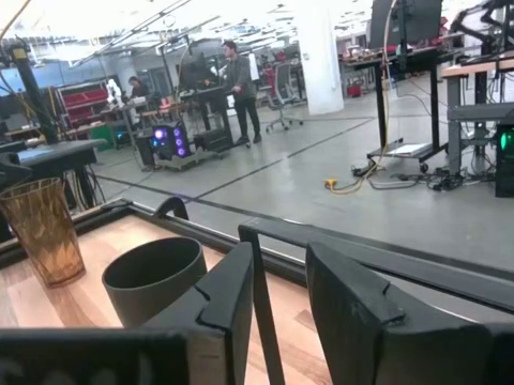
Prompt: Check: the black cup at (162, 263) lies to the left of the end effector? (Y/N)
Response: Y

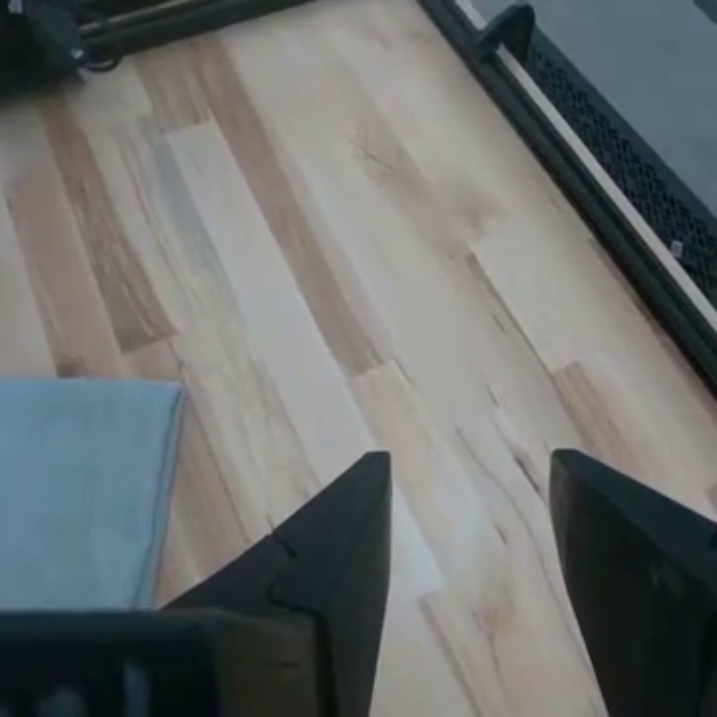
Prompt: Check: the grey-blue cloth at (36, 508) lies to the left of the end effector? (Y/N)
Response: Y

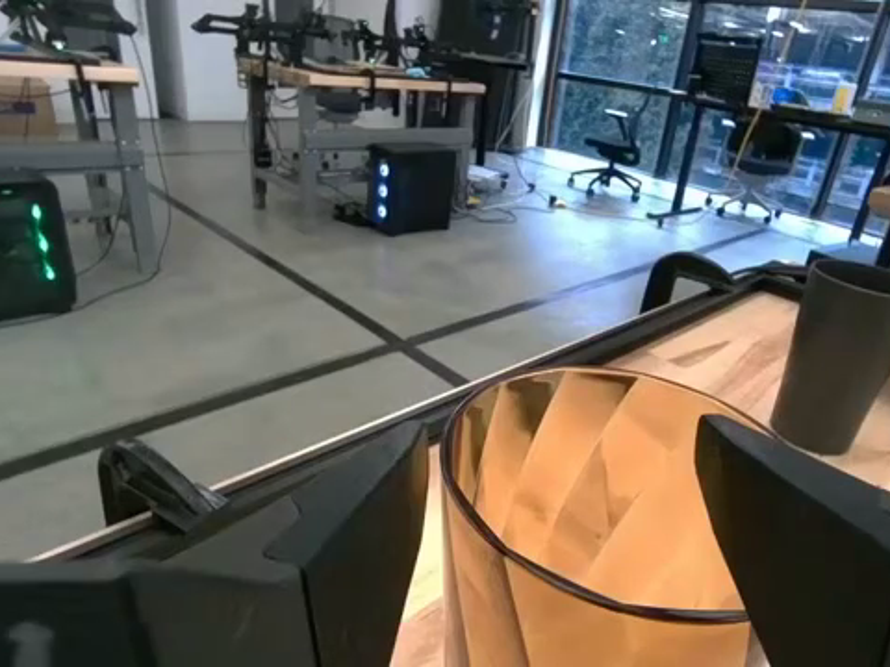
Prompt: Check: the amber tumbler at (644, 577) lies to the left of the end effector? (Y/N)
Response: N

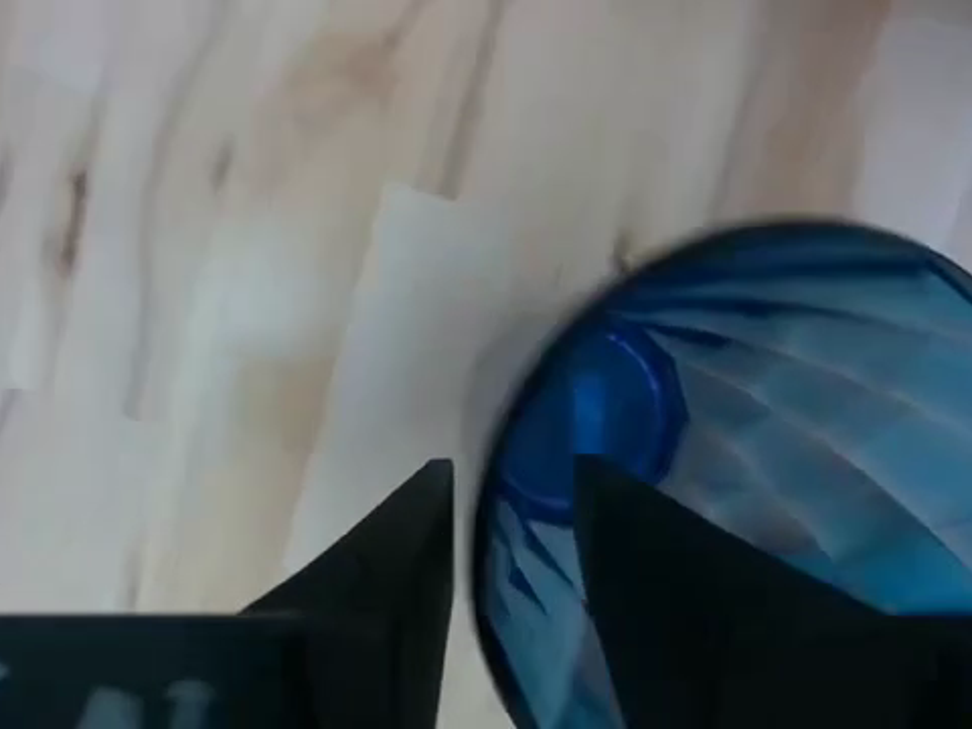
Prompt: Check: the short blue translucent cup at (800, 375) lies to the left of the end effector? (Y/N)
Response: N

